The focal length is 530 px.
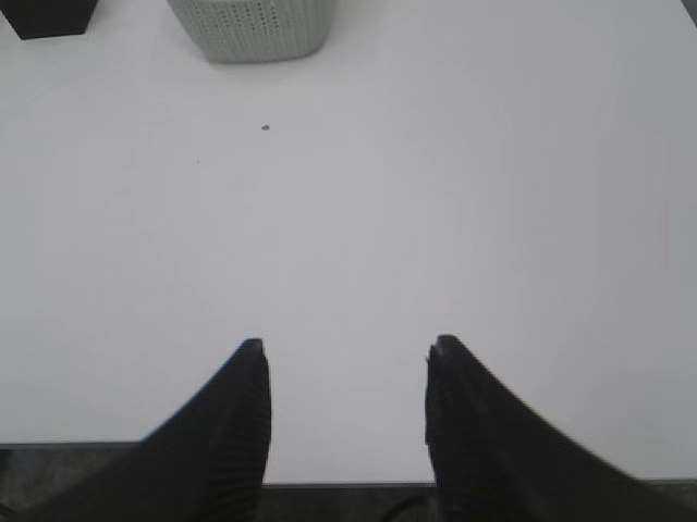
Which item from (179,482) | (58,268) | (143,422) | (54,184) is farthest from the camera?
(54,184)

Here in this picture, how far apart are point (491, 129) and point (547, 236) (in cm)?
10.7

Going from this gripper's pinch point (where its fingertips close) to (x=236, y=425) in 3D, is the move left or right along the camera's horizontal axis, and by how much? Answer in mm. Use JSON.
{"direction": "left", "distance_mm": 18}

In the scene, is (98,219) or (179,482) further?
(98,219)

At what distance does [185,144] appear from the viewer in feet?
1.51

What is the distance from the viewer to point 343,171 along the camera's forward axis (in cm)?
42.5

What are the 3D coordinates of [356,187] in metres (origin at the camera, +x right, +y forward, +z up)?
(0.004, 0.415, 0.041)

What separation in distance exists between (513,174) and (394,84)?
0.14 metres

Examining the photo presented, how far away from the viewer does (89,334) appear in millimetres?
370

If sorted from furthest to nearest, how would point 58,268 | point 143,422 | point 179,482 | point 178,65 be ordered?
1. point 178,65
2. point 58,268
3. point 143,422
4. point 179,482

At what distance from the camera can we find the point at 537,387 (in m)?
0.32

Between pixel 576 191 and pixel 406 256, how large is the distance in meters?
0.13

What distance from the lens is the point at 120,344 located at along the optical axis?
364mm

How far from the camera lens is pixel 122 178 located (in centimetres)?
44.6

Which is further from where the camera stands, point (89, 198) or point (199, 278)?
point (89, 198)

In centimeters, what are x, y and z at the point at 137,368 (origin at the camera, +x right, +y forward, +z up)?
(-14.0, 35.3, -8.4)

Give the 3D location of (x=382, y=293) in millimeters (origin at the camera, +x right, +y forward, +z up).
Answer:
(22, 364, -36)

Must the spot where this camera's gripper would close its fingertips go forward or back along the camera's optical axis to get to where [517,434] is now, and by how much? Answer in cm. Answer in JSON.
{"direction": "back", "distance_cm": 4.2}

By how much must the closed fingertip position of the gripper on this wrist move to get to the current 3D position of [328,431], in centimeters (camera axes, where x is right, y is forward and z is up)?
(-1.2, 19.8, -8.8)

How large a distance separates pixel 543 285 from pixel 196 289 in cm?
23.9

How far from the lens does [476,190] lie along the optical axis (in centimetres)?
40.1

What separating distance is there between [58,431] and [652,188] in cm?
43.2

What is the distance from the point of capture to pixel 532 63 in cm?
46.9

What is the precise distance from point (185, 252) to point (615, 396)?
0.30 metres

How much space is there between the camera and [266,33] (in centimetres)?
47.4

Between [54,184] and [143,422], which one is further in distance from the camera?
[54,184]

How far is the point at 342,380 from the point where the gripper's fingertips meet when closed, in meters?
0.22
